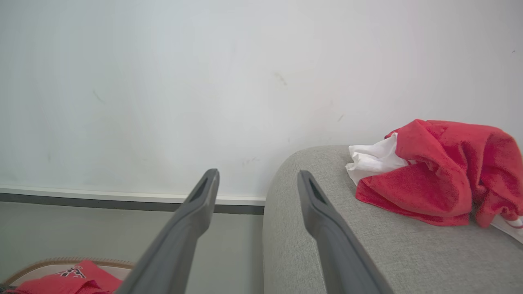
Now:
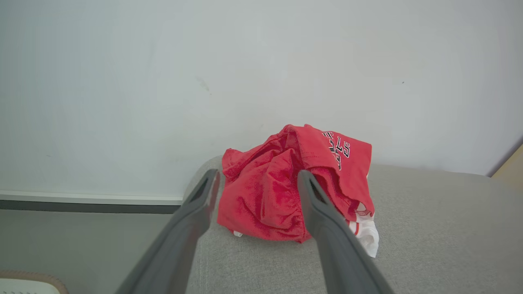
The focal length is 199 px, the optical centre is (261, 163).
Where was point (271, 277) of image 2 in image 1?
[416, 277]
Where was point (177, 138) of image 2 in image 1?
[252, 137]
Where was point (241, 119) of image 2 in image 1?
[317, 112]
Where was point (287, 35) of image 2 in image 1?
[370, 15]
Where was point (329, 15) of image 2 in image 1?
out of view
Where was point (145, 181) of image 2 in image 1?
[220, 181]
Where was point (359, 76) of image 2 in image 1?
[455, 53]
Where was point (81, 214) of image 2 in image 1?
[163, 213]
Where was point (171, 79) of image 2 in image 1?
[249, 77]
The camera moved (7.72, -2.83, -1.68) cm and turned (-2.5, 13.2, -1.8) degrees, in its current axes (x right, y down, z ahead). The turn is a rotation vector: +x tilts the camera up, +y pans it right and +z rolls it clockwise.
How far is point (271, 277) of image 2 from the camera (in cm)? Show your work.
Same point in image 1: (416, 277)
Lens distortion: too large to triangulate
Depth ≈ 20.9 cm
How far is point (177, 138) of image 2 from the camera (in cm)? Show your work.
Same point in image 1: (252, 137)
Lens distortion: small
Corrected for the turn = (252, 137) rotated by (2.5, -13.2, 1.8) degrees = (206, 126)
Disparity in x = 206 − 177 = 29 px
Pixels from centre = 206 − 261 = -55 px
Depth = (focal length × move right − pixels from centre × move ahead) / disparity = (199 × 7.72 − (-55) × (-1.68)) / 29 = (1536.28 − 92.4) / 29 = 1443.88 / 29 = 49.8 cm
